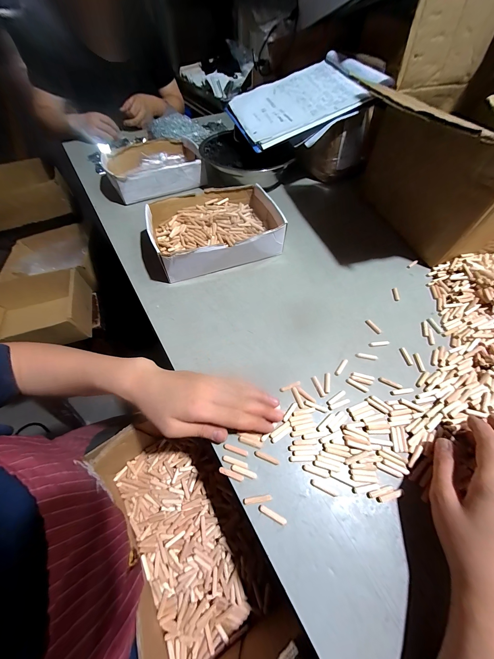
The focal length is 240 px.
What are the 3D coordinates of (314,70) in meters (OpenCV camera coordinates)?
(0.167, -0.642, 0.587)

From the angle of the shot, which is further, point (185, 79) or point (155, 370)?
point (185, 79)

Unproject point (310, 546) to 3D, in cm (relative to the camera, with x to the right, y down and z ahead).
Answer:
(6.4, 22.0, 24.0)

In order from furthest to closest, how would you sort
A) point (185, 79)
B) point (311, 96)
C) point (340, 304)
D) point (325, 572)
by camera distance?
point (185, 79) → point (311, 96) → point (340, 304) → point (325, 572)

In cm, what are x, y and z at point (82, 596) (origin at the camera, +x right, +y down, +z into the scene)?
(-13.3, 21.6, 19.2)

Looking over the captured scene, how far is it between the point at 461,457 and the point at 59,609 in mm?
418

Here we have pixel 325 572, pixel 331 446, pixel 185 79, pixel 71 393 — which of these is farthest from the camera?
pixel 185 79

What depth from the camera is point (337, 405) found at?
0.320 meters

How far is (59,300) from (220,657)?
96.5 centimetres

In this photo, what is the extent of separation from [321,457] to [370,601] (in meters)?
0.121

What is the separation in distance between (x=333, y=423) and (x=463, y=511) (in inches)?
5.20

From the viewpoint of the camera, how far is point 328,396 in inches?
12.88

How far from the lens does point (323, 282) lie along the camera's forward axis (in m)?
0.445

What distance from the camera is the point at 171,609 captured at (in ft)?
1.035

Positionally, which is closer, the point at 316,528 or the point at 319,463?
the point at 316,528

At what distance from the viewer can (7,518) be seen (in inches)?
6.65

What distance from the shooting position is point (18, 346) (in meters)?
0.326

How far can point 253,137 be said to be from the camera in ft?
1.764

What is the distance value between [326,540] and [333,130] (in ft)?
2.495

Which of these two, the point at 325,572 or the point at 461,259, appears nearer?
the point at 325,572

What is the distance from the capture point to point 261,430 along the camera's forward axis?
0.920 feet

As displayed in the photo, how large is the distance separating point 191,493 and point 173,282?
0.352 meters

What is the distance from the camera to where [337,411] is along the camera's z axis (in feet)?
1.033
